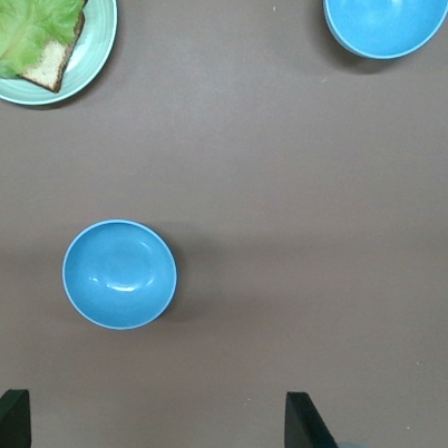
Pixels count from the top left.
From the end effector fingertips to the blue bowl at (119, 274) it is 15.9in.
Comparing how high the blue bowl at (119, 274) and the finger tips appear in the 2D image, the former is higher.
